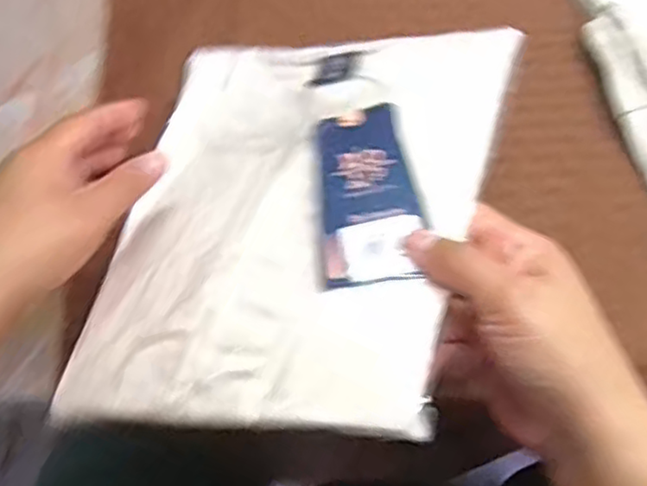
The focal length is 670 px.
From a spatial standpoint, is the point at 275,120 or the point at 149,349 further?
the point at 275,120

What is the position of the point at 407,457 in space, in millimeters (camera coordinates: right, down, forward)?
(51, 132, 412)

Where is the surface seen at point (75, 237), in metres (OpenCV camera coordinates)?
(-0.117, -0.003, 0.325)

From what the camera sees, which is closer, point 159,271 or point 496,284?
point 496,284

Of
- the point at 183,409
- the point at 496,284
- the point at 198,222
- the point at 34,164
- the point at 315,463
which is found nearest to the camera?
the point at 496,284

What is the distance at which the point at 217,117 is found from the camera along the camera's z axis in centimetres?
43.0

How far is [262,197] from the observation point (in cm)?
35.0

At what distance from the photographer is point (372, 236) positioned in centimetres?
30.2

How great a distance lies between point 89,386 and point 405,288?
0.164 metres

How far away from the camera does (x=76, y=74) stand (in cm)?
46.9

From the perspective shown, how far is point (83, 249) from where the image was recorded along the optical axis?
1.078 ft

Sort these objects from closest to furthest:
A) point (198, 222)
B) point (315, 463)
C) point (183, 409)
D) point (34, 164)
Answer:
point (183, 409) → point (34, 164) → point (198, 222) → point (315, 463)

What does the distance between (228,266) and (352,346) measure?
8.4 centimetres

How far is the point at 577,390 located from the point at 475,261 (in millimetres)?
62

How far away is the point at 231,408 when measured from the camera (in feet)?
0.916

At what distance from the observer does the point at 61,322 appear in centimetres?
39.3

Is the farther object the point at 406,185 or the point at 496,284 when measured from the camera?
the point at 406,185

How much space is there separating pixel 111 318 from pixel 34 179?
80 mm

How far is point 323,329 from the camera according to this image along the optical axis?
28.1 cm

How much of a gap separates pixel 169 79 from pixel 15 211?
18.8 cm

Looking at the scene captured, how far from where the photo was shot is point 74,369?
1.149 ft

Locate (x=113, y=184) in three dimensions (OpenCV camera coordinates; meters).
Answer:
(-0.105, -0.029, 0.345)

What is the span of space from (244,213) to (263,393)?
10.5 centimetres
